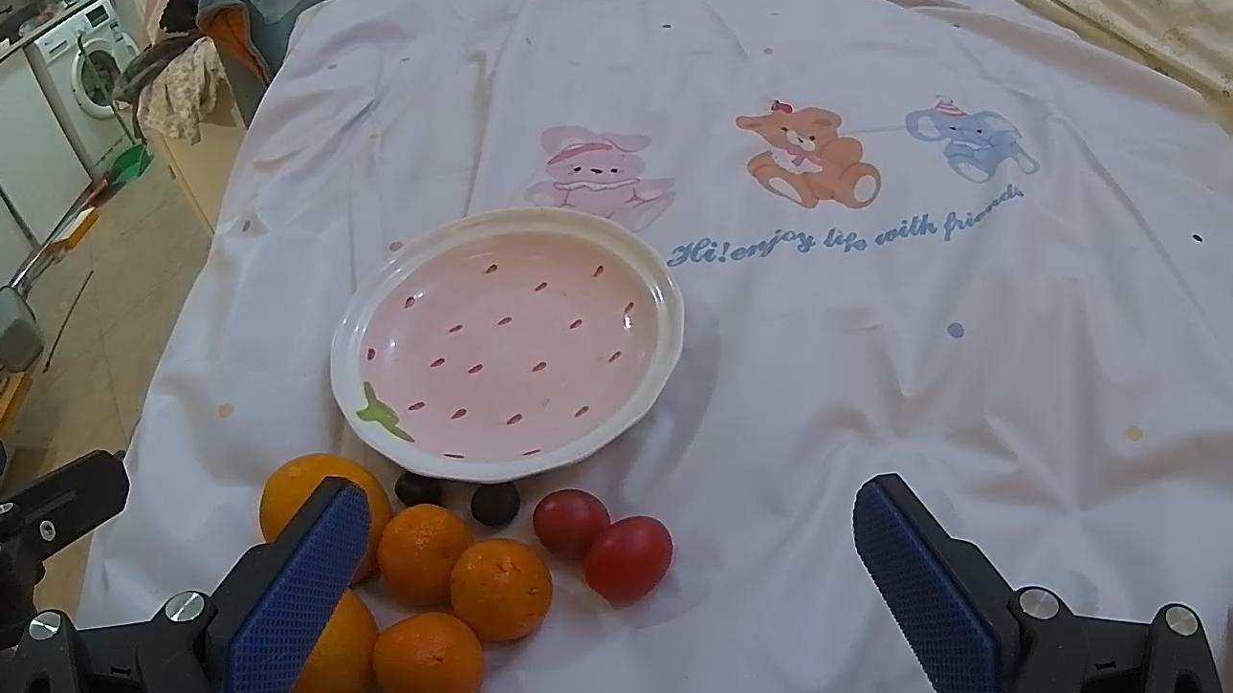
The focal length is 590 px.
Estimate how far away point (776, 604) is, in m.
0.207
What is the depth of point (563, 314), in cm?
35.3
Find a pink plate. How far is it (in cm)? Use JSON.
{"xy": [348, 347], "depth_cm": 31.3}
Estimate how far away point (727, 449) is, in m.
0.265
